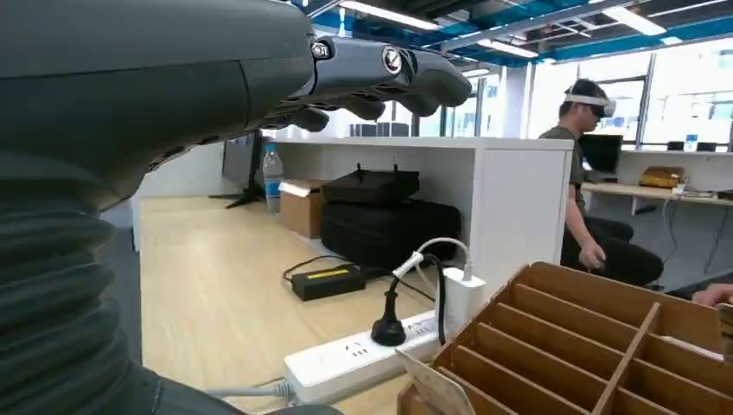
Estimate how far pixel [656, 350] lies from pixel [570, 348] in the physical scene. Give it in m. Roughly 0.050 meters.
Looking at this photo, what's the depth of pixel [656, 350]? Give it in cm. It's about 23.6 centimeters away.
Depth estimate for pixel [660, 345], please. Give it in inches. Depth: 9.2 inches.
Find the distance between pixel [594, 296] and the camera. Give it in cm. It's about 28.7 centimeters away.
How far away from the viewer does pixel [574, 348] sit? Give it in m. Estimated at 0.256 meters.
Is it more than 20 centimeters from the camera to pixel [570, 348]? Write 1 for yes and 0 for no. 1
